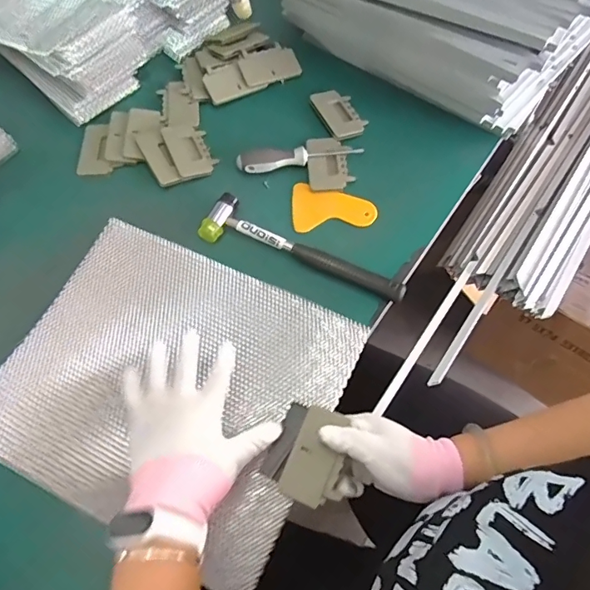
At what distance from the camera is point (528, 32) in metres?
0.47

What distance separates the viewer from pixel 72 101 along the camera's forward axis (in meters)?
0.64

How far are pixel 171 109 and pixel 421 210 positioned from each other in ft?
1.18

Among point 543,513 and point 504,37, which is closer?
point 543,513

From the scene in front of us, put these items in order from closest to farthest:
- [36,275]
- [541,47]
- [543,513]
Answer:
[543,513] < [541,47] < [36,275]

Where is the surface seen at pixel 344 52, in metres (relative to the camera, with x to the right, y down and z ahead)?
(0.070, -0.339, 0.661)

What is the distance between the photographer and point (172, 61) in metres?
0.71

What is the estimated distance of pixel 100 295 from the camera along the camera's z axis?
52.7 centimetres

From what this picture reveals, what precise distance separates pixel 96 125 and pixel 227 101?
18.1 cm

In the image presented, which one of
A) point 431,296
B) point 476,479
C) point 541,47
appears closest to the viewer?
point 476,479

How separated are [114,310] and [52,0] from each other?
0.42m

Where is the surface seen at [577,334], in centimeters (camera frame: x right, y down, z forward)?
(46.9, 6.6, 78.7)

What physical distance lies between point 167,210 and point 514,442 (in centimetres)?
45.2

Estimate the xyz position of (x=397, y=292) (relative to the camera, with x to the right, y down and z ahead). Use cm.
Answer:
(11.1, -0.3, 51.3)

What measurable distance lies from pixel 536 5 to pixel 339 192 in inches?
10.50

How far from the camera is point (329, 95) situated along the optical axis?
2.113 ft

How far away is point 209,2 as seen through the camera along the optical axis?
68.0 centimetres

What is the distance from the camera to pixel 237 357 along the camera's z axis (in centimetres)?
48.7

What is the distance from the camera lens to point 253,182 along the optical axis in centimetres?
59.9

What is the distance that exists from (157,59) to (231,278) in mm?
399

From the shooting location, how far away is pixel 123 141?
613 mm

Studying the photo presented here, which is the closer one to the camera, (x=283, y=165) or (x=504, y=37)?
(x=504, y=37)
